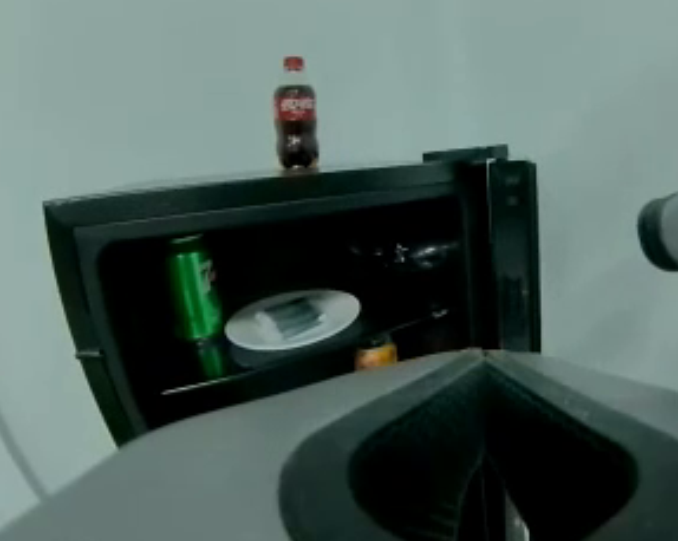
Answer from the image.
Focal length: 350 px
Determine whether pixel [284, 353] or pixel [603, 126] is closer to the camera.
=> Pixel [284, 353]
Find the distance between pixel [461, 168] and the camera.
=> 12.7 inches
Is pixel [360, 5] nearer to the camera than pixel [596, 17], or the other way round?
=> Pixel [596, 17]
